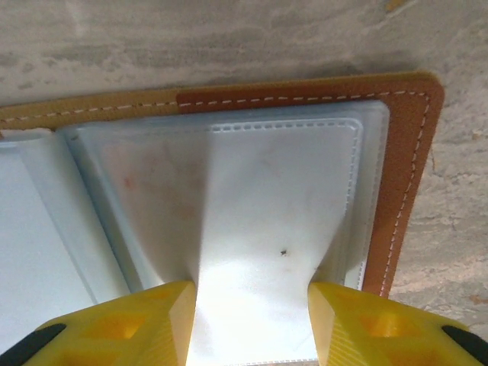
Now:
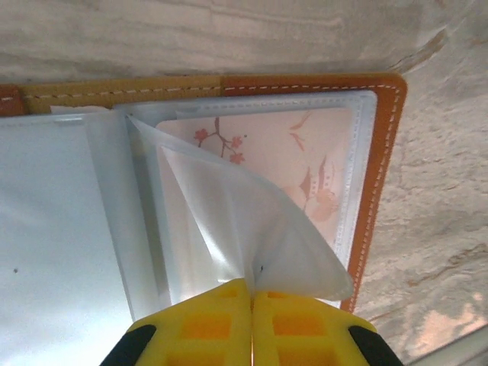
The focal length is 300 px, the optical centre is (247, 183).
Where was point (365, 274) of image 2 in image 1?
[395, 284]
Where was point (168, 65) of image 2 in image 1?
[57, 45]
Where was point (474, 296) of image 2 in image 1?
out of view
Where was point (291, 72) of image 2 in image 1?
[219, 29]
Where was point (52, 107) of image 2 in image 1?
moved
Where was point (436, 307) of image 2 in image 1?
out of view
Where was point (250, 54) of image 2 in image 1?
[153, 15]
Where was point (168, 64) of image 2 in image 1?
[56, 45]
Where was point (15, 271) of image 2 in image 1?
out of view
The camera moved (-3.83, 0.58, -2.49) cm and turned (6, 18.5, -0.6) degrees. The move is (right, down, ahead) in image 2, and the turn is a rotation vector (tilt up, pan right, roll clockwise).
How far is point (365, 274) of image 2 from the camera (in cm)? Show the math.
Same point in image 1: (395, 284)
Lens distortion: small
Without the rotation = (395, 284) rotated by (-6, -18.5, 0.6) degrees = (290, 310)
Shift in x = 290 - 365 = -75 px
Pixels from centre = 290 - 247 = 43 px
Depth = (focal length * move right - pixels from centre * move ahead) / shift = (300 * (-3.83) - 43 * (-2.49)) / (-75) = (-1149 - (-107.07)) / (-75) = -1041.93 / (-75) = 13.9 cm
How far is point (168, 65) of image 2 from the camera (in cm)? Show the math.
Same point in image 1: (57, 45)
Lens distortion: small
Without the rotation = (57, 45) rotated by (-6, -18.5, 0.6) degrees = (-102, 41)
Shift in x = -102 - 168 = -270 px
Pixels from centre = -102 - 247 = -349 px
Depth = (focal length * move right - pixels from centre * move ahead) / shift = (300 * (-3.83) - (-349) * (-2.49)) / (-270) = (-1149 - 869.01) / (-270) = -2018.01 / (-270) = 7.5 cm
